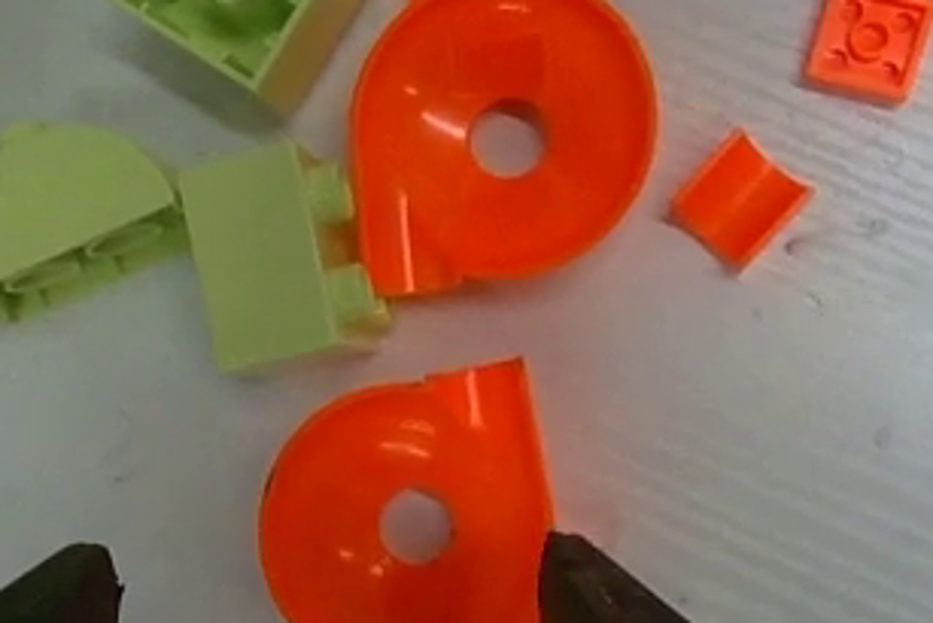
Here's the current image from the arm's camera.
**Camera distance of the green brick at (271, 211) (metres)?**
About 0.180 m

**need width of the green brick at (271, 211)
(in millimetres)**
About 25 mm

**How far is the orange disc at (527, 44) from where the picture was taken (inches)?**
About 7.4 in

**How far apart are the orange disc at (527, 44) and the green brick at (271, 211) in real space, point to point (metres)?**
About 0.049 m

